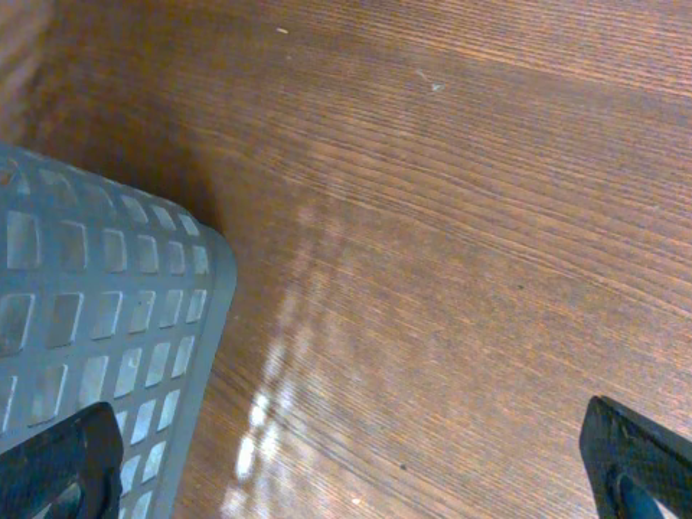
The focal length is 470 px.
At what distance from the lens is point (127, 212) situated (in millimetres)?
242

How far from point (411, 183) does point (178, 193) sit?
0.644ft

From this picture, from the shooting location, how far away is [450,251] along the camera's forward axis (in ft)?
0.928

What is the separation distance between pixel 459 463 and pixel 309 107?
25.3cm

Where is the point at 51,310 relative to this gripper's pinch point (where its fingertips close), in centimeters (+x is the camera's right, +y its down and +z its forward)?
(-12.5, -1.2, 10.3)

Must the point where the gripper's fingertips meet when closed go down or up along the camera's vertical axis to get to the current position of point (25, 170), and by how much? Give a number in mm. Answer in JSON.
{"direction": "up", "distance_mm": 71}

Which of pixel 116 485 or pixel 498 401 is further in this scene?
pixel 498 401

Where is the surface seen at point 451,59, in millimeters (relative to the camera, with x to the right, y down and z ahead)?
(66, -124, 290)

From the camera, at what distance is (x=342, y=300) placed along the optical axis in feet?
1.024

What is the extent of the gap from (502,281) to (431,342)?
56 millimetres

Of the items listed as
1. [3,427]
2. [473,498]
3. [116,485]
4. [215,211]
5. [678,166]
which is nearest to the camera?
[116,485]

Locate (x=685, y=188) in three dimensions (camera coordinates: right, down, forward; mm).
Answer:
(173, -36, 233)

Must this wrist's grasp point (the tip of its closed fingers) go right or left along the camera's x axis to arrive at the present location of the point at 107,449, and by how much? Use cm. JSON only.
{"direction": "left", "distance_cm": 4.7}

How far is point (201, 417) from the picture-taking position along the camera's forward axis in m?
0.358

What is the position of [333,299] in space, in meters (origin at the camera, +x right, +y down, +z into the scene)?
(-0.008, 0.027, 0.315)

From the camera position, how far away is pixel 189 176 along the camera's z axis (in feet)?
1.236

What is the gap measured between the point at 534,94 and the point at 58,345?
0.909 ft

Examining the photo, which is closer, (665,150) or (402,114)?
(665,150)

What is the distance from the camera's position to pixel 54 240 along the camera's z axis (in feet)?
0.639

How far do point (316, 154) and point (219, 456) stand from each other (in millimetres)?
232

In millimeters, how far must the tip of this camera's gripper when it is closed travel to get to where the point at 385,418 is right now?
211

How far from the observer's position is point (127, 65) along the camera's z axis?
0.417 m

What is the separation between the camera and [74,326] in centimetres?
21.1

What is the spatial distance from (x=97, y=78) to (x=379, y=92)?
0.936 feet

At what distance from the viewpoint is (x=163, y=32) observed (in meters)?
0.400

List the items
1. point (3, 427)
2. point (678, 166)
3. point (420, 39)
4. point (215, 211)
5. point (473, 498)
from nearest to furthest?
point (3, 427), point (678, 166), point (473, 498), point (420, 39), point (215, 211)

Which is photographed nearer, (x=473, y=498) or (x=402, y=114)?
(x=473, y=498)
